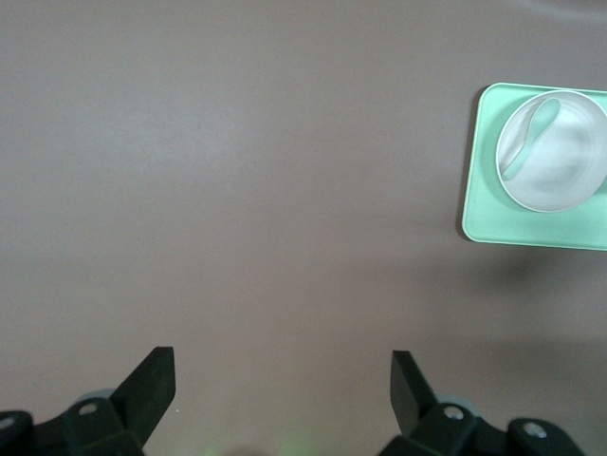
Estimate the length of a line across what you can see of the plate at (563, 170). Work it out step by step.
Actual size ≈ 19.3 cm
Edge pixels: (551, 91), (551, 211)
Size in the image = 211 - 91 = 120 px
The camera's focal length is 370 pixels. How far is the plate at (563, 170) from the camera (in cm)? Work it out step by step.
Depth = focal length · actual size / size in the image = 370 · 19.3 / 120 = 59.5 cm
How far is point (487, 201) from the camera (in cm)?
63.4
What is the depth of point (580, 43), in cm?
60.1
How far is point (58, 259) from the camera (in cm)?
63.5
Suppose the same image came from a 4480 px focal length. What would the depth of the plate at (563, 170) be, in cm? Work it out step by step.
Depth = focal length · actual size / size in the image = 4480 · 19.3 / 120 = 720.5 cm
